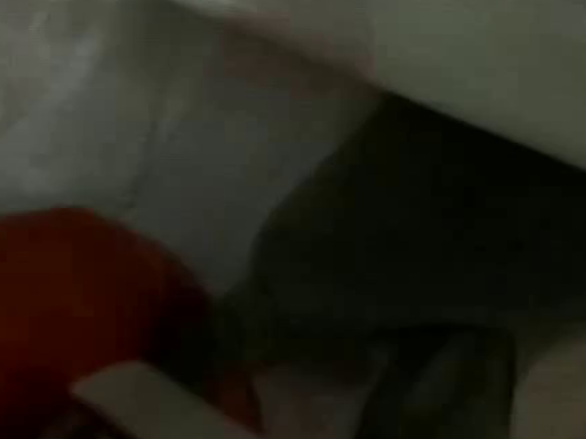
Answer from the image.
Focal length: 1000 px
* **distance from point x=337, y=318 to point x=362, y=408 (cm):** 1.8
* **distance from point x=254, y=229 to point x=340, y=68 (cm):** 3.1
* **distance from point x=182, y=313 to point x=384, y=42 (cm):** 5.3
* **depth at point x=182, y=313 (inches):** 5.9
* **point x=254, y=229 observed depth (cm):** 17.0
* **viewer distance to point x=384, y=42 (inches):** 6.3
